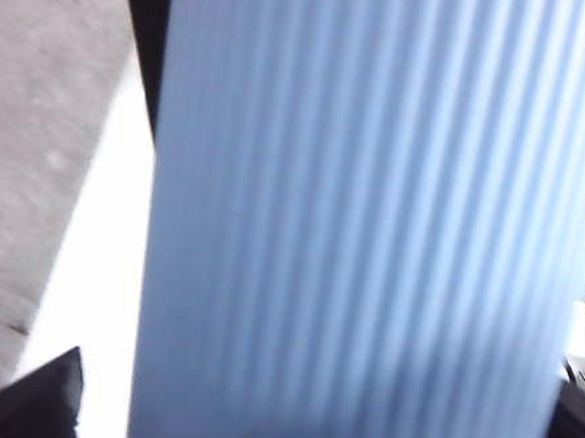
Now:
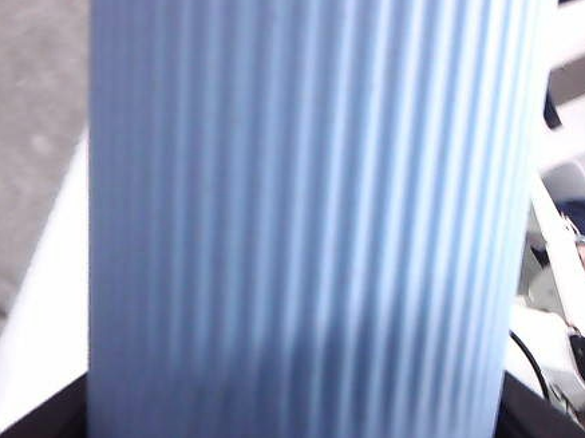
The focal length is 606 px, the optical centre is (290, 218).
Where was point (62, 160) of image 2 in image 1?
[76, 175]
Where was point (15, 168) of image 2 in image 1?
[31, 186]
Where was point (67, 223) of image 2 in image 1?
[84, 238]
